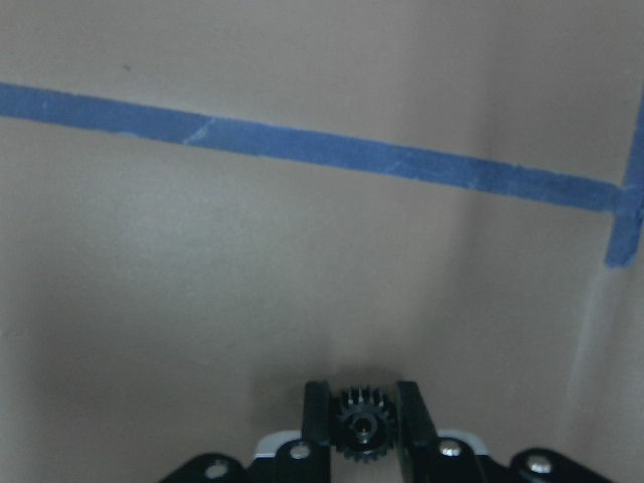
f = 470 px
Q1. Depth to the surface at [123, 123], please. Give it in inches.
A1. 5.7 in.

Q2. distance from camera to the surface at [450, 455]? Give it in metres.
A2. 0.111 m.

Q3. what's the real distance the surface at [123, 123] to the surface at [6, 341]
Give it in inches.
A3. 3.2 in.

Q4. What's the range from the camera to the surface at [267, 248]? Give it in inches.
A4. 5.9 in.

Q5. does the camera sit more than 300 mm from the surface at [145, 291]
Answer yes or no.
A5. No.

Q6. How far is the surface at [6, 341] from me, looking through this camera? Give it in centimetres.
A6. 15.2 cm.

